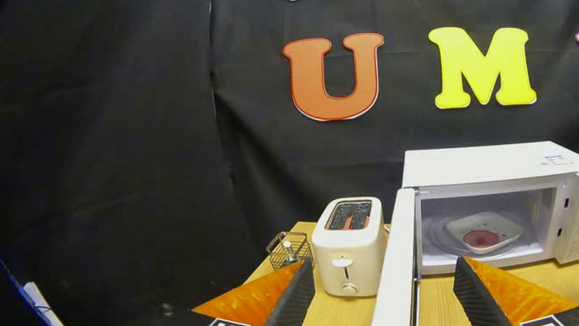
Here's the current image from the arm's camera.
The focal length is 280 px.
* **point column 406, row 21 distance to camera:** 26.3 inches
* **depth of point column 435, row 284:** 17.2 inches
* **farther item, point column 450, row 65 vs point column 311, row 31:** point column 311, row 31
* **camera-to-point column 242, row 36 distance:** 32.8 inches
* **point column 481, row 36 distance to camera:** 23.4 inches
